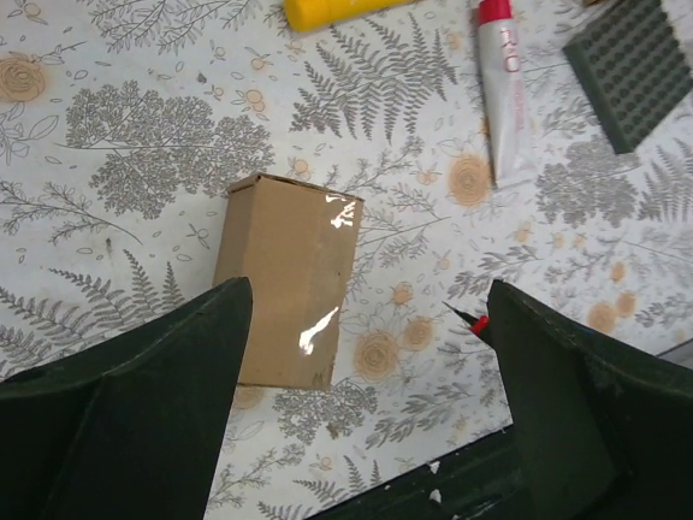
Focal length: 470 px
For the box near (291, 231) to get to the pink cap near (495, 9), it must be dragged across the image to the right.
The depth of the box near (291, 231) relative to the pink cap near (495, 9), from the camera's perspective: closer.
